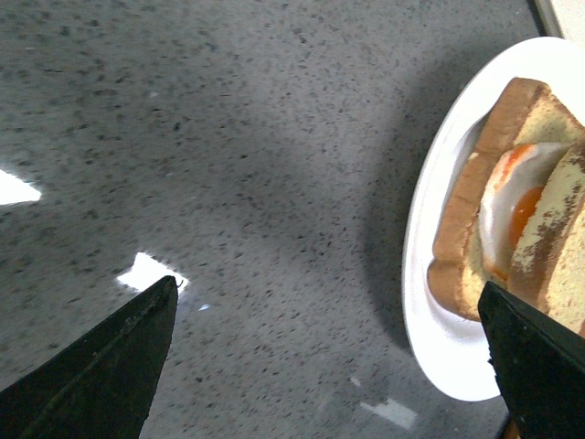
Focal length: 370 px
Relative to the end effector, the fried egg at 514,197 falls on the right.
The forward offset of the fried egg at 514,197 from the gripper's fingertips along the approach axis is 0.099 meters.
